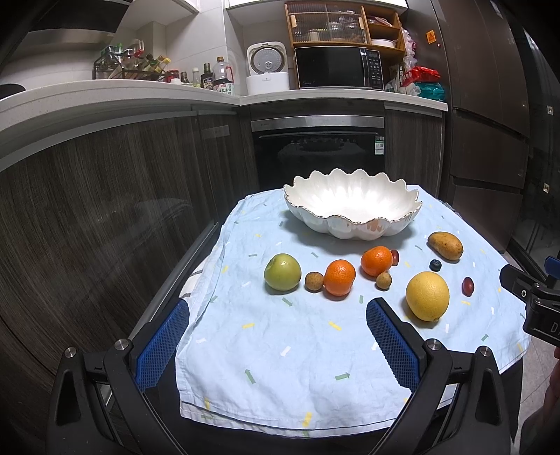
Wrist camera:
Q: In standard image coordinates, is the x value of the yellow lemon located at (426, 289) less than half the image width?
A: No
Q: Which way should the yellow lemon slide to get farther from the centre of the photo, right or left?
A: Right
